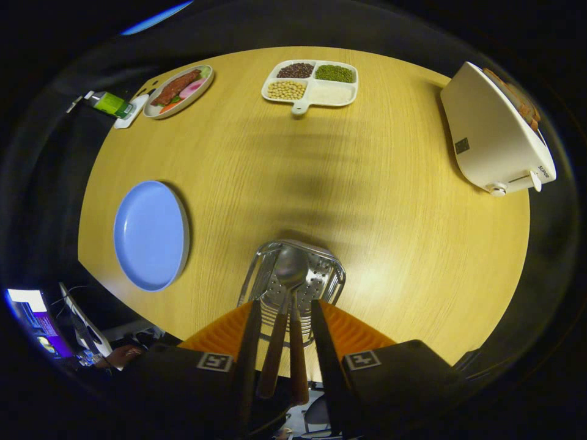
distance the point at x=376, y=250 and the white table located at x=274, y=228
I don't see a white table.
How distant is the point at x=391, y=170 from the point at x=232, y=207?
Estimated: 22.5cm.
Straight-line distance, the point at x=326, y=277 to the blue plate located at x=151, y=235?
Looks like 30.1cm.
